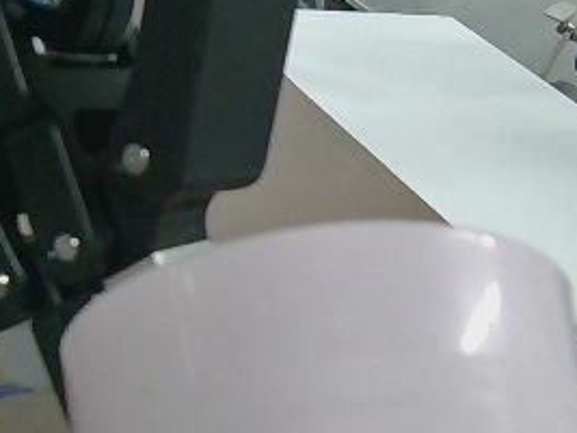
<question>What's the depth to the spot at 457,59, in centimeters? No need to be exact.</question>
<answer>163 cm.</answer>
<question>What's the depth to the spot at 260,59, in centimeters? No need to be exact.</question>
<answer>17 cm.</answer>
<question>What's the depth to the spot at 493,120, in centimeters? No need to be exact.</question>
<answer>146 cm.</answer>
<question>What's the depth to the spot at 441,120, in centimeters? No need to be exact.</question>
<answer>140 cm.</answer>
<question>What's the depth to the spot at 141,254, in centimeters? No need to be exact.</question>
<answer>17 cm.</answer>
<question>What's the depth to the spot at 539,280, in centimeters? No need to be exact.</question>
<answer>14 cm.</answer>
